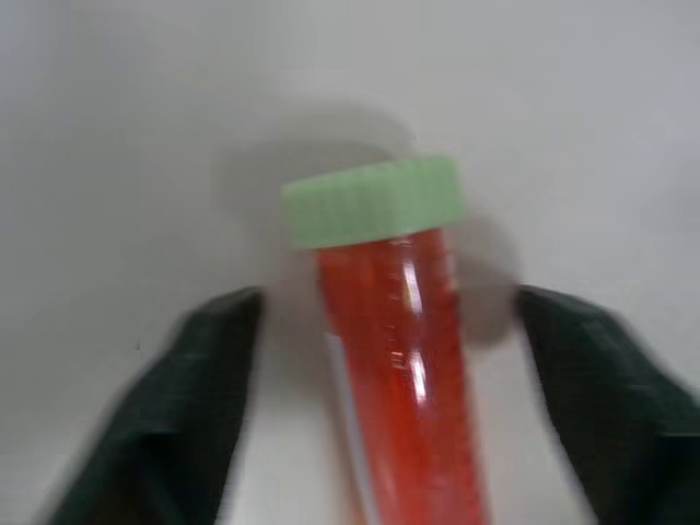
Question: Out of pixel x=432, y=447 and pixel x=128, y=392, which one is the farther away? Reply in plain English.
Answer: Pixel x=432, y=447.

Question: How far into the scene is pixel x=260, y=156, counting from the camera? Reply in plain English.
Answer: Its depth is about 9.9 cm.

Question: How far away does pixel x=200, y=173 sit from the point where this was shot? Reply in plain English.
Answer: It's roughly 9.9 cm from the lens.

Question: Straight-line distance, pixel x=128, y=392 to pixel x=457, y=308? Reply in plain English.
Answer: Somewhere around 7.1 cm.

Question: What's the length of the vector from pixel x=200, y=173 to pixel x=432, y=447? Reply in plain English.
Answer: Close to 8.0 cm.

